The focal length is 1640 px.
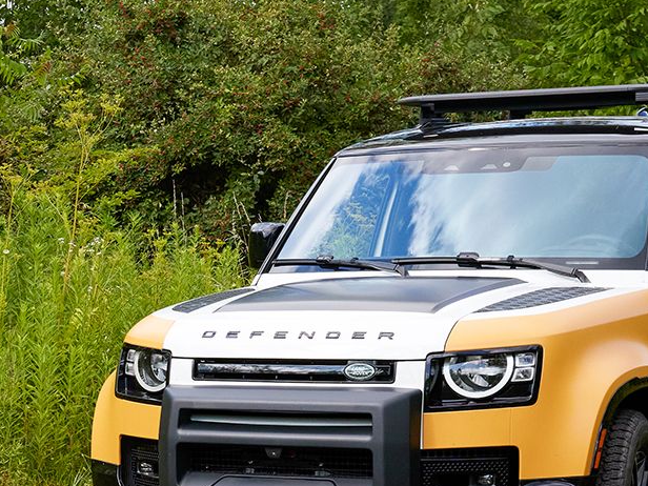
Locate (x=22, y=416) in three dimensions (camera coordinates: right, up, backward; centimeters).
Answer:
(-151, -87, -826)

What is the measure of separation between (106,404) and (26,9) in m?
25.6

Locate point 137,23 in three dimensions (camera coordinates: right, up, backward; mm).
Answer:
(-2071, 2435, -18410)

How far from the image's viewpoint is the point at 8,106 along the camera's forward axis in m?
15.4

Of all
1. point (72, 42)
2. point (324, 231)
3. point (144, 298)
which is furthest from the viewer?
point (72, 42)

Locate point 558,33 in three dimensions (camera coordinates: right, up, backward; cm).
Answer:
(244, 219, -1706)

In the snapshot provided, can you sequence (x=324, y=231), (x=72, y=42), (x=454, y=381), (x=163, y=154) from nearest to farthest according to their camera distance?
(x=454, y=381) < (x=324, y=231) < (x=163, y=154) < (x=72, y=42)

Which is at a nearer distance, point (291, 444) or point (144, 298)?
point (291, 444)

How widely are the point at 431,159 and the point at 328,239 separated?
60 centimetres

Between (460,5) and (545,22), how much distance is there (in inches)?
484

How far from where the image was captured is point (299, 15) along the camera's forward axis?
1803cm

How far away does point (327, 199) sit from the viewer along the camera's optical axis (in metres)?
7.72

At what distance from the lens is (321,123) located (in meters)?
17.9

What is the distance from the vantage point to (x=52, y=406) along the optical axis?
8.41 metres

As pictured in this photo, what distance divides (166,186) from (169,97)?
0.98 meters

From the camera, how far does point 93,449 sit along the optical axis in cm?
662

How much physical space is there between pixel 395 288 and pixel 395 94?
38.9ft

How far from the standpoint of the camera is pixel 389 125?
1821 cm

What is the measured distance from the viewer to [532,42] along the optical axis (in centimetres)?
1803

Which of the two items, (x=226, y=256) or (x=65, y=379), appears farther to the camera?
(x=226, y=256)

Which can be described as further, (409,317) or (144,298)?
(144,298)

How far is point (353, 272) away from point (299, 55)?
10571mm

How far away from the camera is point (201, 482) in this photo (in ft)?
19.9
